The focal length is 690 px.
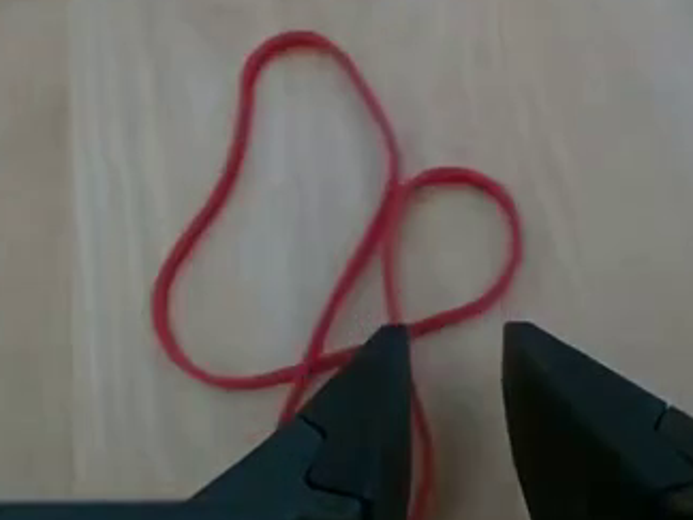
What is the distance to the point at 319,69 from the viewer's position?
138mm

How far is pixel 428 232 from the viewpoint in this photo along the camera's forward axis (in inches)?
4.87

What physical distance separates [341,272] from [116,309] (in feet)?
0.14

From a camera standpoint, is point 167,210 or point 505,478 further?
point 167,210

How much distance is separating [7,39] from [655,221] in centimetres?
14.1

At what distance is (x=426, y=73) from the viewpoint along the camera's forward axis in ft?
0.44

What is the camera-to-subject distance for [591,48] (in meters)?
0.13

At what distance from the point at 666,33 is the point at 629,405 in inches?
3.35

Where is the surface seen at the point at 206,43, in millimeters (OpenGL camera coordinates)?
(-29, 46, -145)

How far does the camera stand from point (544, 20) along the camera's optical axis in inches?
5.22

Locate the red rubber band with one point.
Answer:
(339, 251)

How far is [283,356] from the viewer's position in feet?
0.40

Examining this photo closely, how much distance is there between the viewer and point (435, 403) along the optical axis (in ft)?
0.38

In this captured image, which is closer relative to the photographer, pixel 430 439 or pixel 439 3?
pixel 430 439

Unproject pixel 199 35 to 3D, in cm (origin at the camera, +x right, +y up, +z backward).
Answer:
(-3.1, 4.8, -14.6)

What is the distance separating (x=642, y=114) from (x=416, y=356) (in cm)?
6.1

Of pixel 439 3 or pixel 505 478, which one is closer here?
pixel 505 478

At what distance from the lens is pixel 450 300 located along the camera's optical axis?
11.9cm
